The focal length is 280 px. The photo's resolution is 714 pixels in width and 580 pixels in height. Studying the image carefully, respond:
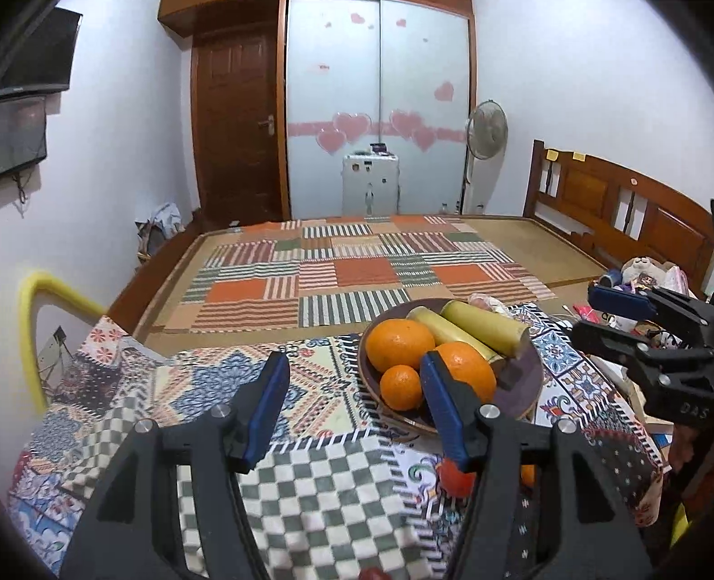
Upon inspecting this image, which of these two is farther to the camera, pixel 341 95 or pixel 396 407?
pixel 341 95

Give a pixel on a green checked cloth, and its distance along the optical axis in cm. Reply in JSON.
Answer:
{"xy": [320, 492], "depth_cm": 16.7}

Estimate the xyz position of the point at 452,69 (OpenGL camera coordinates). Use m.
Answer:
(0.767, 1.770, -1.608)

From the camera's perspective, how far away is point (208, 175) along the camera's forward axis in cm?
226.2

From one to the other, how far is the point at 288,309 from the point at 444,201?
1.945 meters

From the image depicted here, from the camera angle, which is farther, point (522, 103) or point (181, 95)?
point (181, 95)

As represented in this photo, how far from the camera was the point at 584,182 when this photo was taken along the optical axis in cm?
100.1

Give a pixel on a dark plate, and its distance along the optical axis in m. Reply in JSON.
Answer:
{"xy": [521, 386], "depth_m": 0.227}

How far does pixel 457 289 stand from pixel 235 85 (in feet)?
8.495

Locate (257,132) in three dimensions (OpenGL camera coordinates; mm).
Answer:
(-921, 1456, -2150)

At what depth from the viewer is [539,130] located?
1229 millimetres

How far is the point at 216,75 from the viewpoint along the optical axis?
1754mm

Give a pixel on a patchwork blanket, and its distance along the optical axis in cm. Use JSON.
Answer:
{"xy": [356, 271], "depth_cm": 85.8}

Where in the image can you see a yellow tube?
(26, 339)

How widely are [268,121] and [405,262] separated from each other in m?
2.121

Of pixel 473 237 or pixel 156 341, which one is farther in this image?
pixel 473 237

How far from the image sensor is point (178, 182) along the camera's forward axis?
2.012 meters

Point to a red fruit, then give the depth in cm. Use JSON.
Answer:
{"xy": [455, 481], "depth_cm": 14.4}

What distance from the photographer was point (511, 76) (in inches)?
50.18

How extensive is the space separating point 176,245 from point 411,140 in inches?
71.14

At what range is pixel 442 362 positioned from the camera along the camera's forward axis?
108mm

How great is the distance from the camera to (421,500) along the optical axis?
0.159 meters
